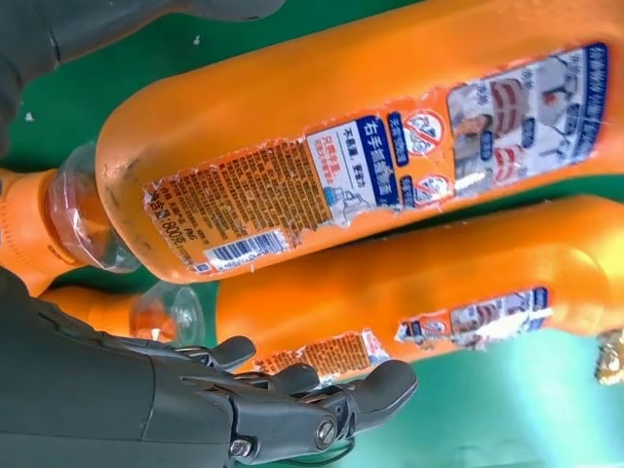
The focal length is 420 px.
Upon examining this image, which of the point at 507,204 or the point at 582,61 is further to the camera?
the point at 507,204

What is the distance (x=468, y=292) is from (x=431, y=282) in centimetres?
2.1

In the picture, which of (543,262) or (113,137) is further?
(543,262)

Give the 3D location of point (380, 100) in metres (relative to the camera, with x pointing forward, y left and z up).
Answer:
(0.141, -0.023, 0.044)

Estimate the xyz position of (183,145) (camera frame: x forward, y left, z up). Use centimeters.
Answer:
(14.4, 4.4, 3.0)

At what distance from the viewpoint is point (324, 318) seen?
9.03 inches

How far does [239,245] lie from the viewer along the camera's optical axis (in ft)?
0.549

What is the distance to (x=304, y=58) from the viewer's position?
143 millimetres

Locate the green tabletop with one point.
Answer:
[514, 429]

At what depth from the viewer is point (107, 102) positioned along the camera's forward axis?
20.4cm

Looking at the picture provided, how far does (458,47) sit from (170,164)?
104mm

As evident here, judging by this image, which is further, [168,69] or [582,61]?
[168,69]

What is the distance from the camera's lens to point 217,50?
0.636 feet

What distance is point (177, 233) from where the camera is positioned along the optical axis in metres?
0.160

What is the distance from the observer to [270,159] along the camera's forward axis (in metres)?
0.147

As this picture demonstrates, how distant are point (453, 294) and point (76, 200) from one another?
0.193 metres

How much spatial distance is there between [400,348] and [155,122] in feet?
0.576

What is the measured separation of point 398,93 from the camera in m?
0.140
